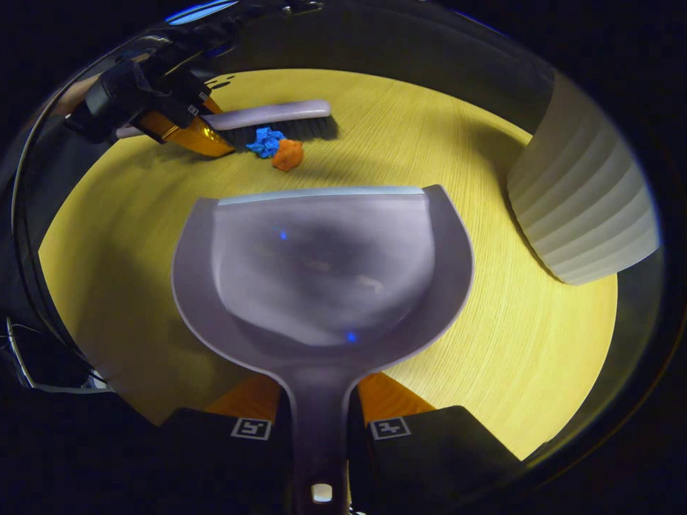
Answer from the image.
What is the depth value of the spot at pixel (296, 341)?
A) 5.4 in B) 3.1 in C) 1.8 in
A)
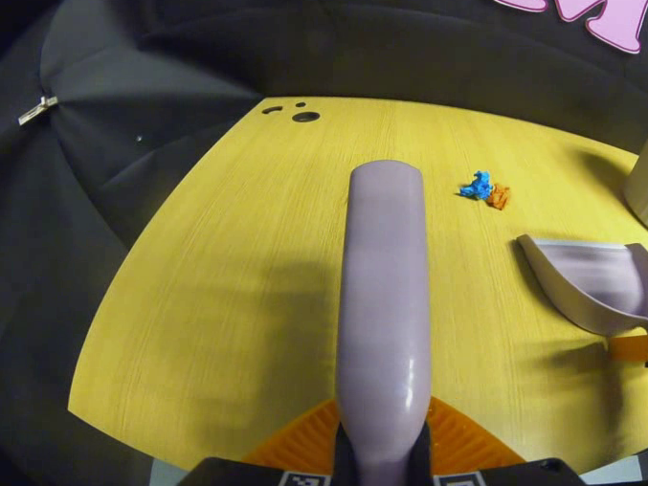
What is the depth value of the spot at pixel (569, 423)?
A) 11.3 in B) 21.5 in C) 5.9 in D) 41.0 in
C)
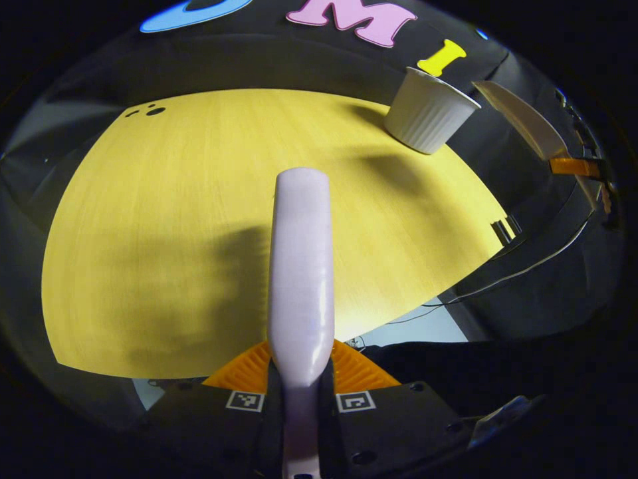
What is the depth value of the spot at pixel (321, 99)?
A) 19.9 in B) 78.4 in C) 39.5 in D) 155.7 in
A)
